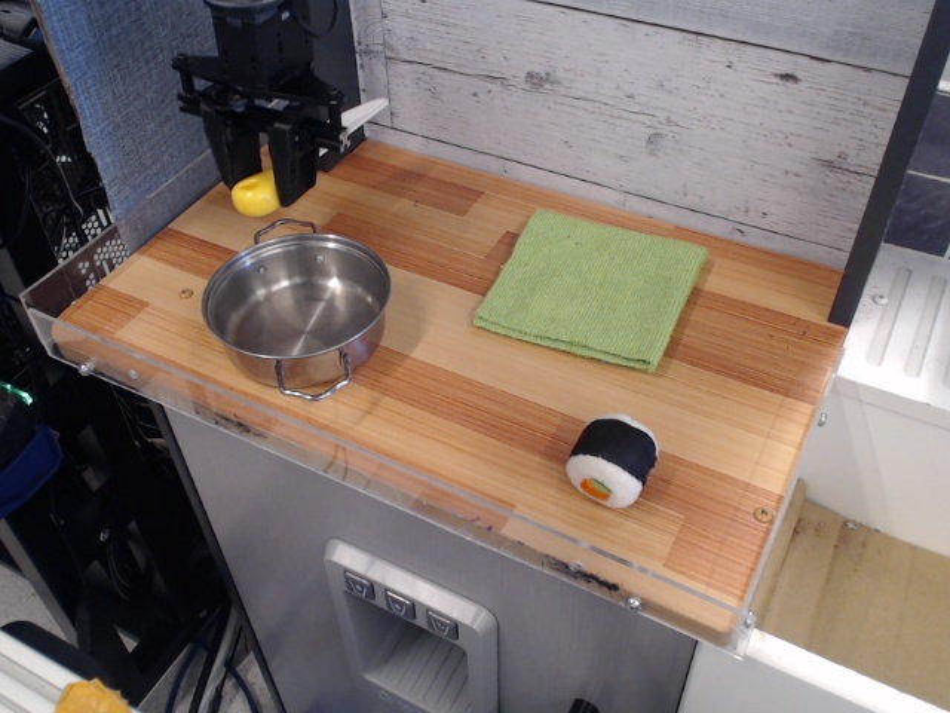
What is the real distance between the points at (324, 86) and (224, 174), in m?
0.08
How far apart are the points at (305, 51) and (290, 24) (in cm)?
2.1
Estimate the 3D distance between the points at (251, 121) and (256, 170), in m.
0.04
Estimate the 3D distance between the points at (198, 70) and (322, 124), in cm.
7.1
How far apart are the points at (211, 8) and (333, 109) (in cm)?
7.2
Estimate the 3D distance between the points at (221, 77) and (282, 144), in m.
0.04
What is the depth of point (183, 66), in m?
0.47
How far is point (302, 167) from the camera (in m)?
0.49
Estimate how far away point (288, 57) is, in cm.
46.3
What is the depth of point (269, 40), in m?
0.44
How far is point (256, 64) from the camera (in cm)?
44.6
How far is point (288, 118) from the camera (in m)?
0.47
